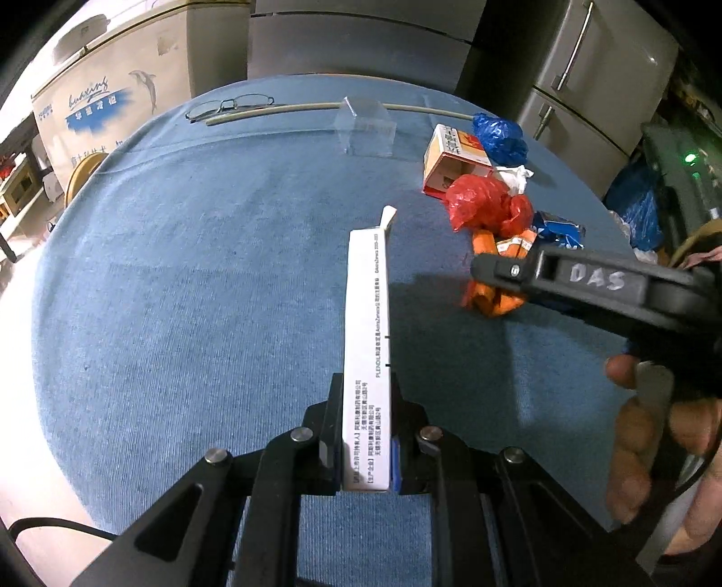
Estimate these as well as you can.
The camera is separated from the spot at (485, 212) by 17 cm.
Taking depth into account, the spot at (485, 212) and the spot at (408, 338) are 11 cm apart.
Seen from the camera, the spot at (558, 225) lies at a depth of 21 cm.
